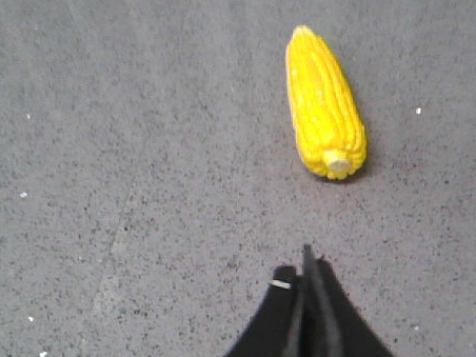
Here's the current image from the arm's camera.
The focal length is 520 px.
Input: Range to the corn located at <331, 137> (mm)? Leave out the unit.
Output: 359
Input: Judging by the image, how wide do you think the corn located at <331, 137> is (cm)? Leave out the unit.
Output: 4.7
